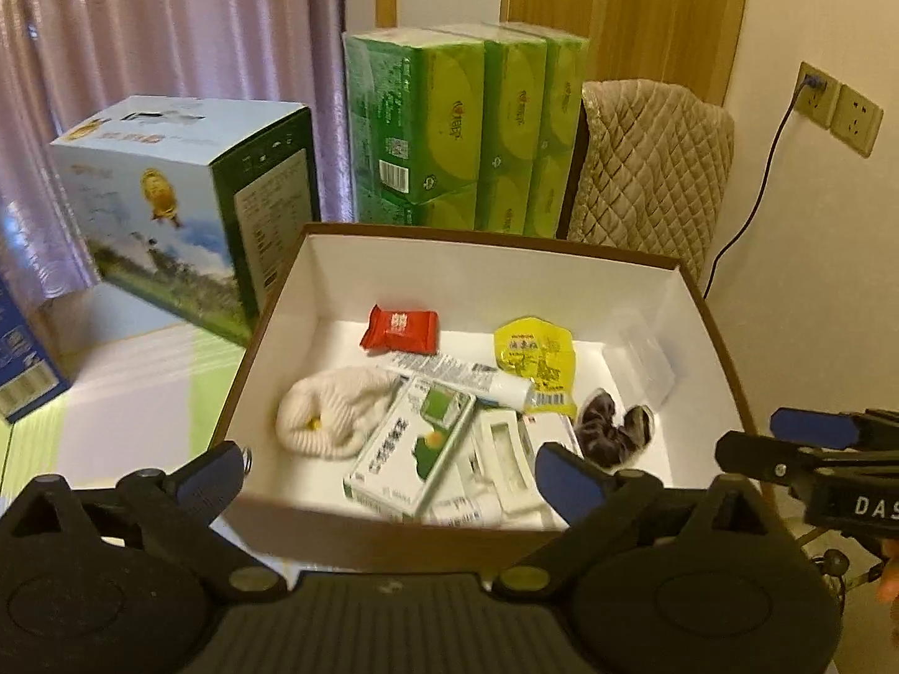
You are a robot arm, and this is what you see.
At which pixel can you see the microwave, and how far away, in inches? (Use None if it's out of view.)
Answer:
None
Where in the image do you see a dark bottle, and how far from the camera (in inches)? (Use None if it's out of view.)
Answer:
None
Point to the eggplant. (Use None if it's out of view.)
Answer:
None
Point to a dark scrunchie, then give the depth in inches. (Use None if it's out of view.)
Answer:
<612, 428>, 13.5 inches
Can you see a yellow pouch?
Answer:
Yes.
